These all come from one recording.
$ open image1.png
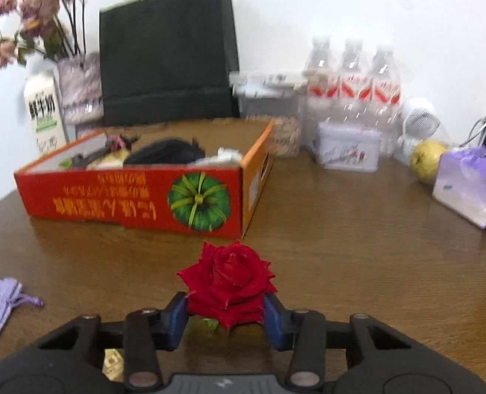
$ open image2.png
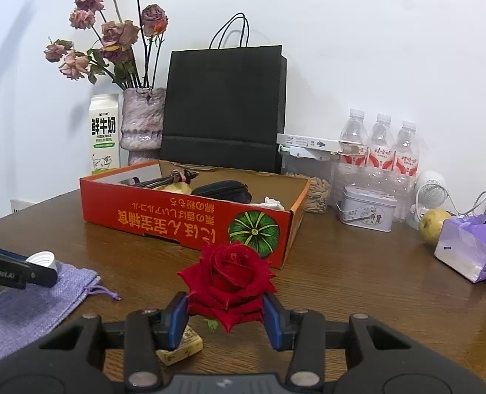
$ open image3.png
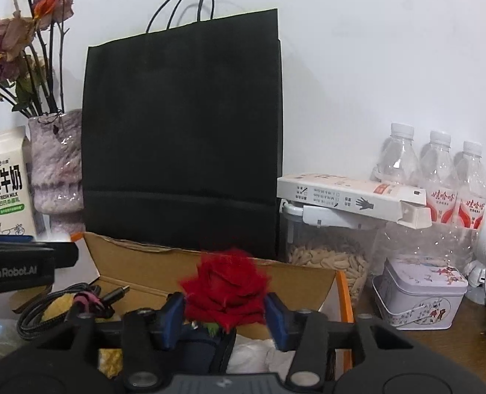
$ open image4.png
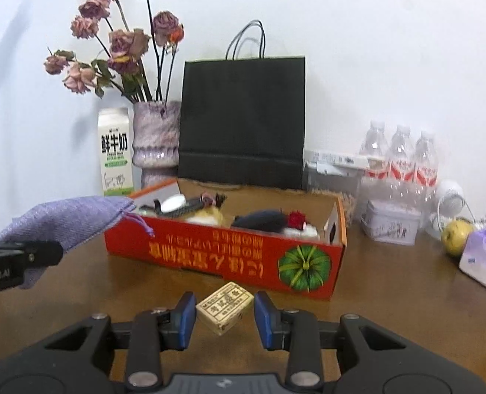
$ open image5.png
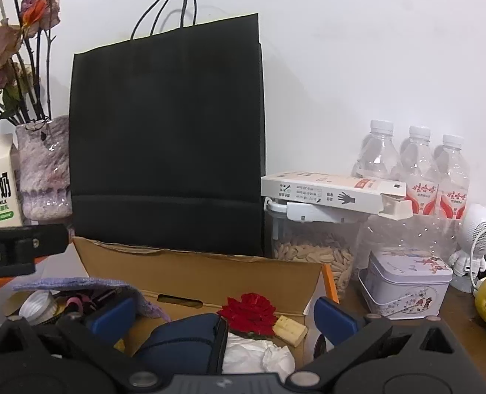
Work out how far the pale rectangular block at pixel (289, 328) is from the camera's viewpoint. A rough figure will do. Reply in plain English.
The pale rectangular block at pixel (289, 328) is at a depth of 0.24 metres.
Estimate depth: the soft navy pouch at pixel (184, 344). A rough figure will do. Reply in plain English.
The distance between the lens and the soft navy pouch at pixel (184, 344) is 0.16 metres.
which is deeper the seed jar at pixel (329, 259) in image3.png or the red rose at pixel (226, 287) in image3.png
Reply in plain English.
Comparing the seed jar at pixel (329, 259) in image3.png with the red rose at pixel (226, 287) in image3.png, the object at greater depth is the seed jar.
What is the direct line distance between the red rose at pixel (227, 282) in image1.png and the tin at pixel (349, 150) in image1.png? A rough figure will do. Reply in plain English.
Measured point to point, the red rose at pixel (227, 282) in image1.png and the tin at pixel (349, 150) in image1.png are 0.35 metres apart.
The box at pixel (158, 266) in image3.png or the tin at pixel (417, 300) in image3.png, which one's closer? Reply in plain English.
Of the box at pixel (158, 266) in image3.png and the tin at pixel (417, 300) in image3.png, the one nearer the lens is the tin.
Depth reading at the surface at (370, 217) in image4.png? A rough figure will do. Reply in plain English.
The z-distance from the camera to the surface at (370, 217) in image4.png is 0.48 metres.
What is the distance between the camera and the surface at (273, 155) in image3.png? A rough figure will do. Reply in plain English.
The distance between the lens and the surface at (273, 155) in image3.png is 0.26 metres.
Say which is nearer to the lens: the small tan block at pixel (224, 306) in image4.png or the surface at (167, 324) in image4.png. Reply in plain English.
Between the small tan block at pixel (224, 306) in image4.png and the surface at (167, 324) in image4.png, the lens is nearest to the surface at (167, 324) in image4.png.
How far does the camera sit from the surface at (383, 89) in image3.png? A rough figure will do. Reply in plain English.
From the lens, the surface at (383, 89) in image3.png is about 0.33 metres away.
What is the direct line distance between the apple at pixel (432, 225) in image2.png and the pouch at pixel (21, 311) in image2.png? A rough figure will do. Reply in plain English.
The actual distance between the apple at pixel (432, 225) in image2.png and the pouch at pixel (21, 311) in image2.png is close to 0.59 metres.
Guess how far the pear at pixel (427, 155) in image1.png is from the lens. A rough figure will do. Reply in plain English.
The z-distance from the camera to the pear at pixel (427, 155) in image1.png is 0.35 metres.
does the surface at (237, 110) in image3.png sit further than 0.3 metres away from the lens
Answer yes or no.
No.
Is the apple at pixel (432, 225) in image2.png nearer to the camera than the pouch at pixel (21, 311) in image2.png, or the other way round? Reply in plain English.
For the pouch at pixel (21, 311) in image2.png versus the apple at pixel (432, 225) in image2.png, closer to the camera is the pouch.
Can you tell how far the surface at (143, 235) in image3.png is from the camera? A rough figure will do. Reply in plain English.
Along the camera's viewing axis, the surface at (143, 235) in image3.png is 0.32 metres out.
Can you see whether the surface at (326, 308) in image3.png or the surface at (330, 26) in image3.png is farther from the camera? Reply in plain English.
Checking the surface at (326, 308) in image3.png against the surface at (330, 26) in image3.png, the farther from the camera turns out to be the surface at (330, 26) in image3.png.
